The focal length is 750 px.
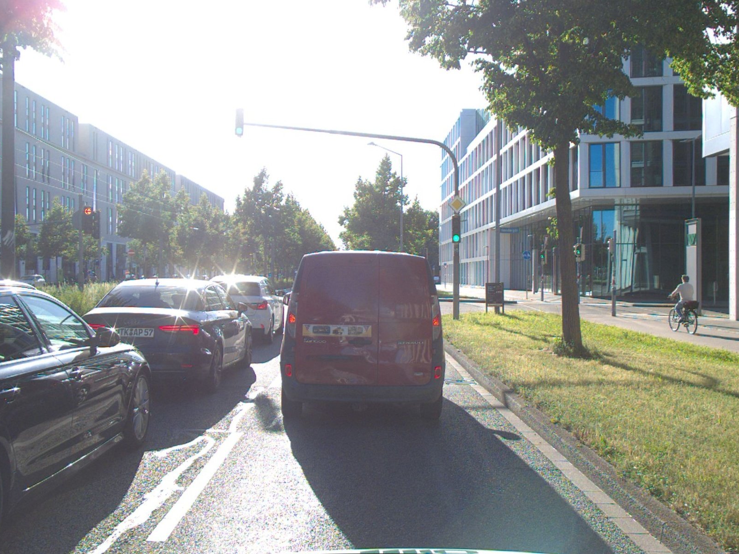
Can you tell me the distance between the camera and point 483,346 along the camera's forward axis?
14.6 meters

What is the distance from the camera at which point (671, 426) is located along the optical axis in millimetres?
6941

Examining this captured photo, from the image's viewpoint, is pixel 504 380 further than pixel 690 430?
Yes

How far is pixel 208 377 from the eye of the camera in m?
9.38

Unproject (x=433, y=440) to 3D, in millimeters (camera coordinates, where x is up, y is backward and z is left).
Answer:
(-1494, -7153, -619)

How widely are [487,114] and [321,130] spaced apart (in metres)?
9.02

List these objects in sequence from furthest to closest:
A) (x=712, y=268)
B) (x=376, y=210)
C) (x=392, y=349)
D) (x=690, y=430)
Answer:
1. (x=376, y=210)
2. (x=712, y=268)
3. (x=392, y=349)
4. (x=690, y=430)

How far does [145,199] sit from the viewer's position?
6907cm

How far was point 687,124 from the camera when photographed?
48112 mm

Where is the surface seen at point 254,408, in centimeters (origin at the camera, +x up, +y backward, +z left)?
(-143, -856, 131)

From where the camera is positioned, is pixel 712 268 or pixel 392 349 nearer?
pixel 392 349

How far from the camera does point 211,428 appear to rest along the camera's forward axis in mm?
7380

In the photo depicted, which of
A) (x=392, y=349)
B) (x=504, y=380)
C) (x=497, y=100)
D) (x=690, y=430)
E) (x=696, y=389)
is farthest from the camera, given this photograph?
(x=497, y=100)

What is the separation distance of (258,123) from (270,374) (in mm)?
13503

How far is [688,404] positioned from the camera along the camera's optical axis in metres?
8.26

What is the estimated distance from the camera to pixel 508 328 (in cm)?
1946

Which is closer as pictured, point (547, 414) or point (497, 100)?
point (547, 414)

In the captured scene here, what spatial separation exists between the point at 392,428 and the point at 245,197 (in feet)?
208

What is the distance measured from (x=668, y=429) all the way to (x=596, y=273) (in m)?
49.0

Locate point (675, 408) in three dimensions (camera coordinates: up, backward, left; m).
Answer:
(-1.35, -7.97, -3.29)

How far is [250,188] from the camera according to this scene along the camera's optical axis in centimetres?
7139

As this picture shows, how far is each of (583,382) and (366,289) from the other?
12.8 feet

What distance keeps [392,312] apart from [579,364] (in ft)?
17.3
